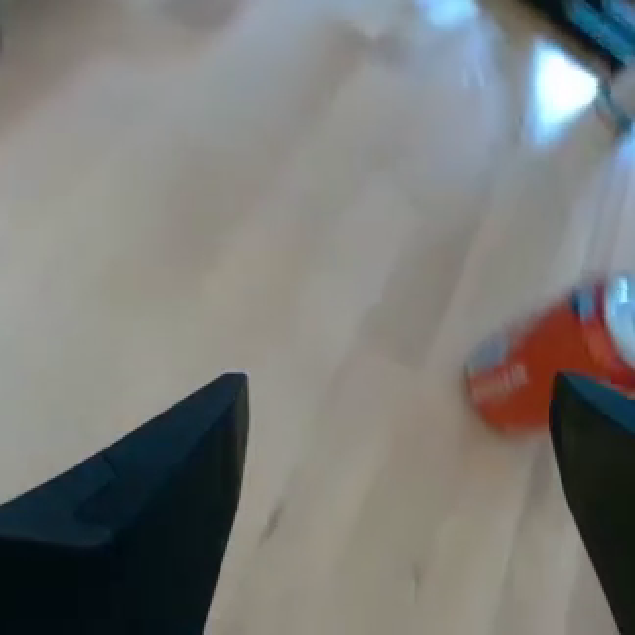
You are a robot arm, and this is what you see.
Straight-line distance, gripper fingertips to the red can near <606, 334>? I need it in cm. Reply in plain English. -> 23.6 centimeters away.
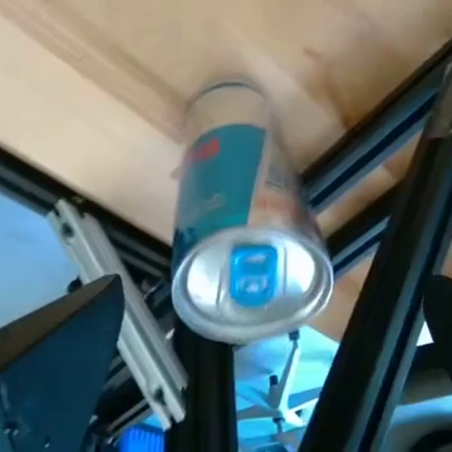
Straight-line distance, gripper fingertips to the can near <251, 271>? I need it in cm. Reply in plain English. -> 2.4 centimeters away.
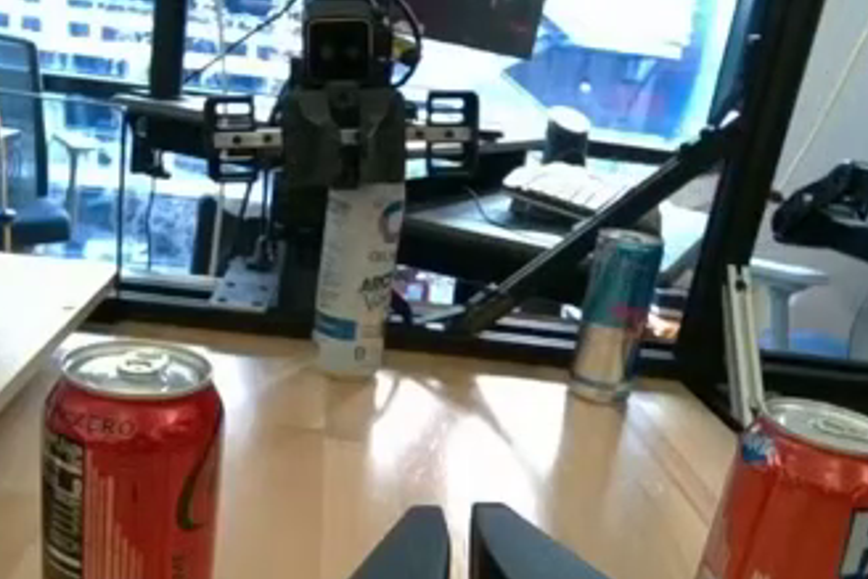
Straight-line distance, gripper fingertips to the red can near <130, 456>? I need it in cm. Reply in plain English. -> 19.8 centimeters away.
